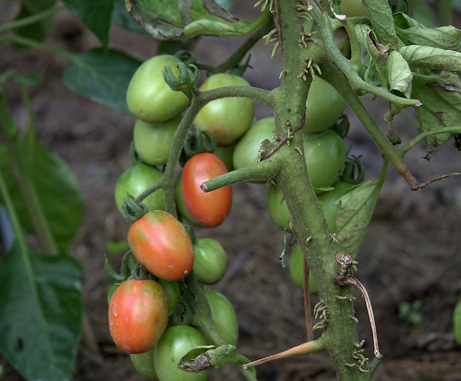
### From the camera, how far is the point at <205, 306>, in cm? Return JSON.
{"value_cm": 45.9}

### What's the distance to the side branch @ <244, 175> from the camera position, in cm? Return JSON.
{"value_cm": 38.8}

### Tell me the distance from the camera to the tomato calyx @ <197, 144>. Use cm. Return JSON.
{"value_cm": 47.4}

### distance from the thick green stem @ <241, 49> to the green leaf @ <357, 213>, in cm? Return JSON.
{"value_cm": 15.0}

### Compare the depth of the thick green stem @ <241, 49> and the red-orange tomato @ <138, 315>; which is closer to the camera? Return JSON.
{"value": "red-orange tomato"}

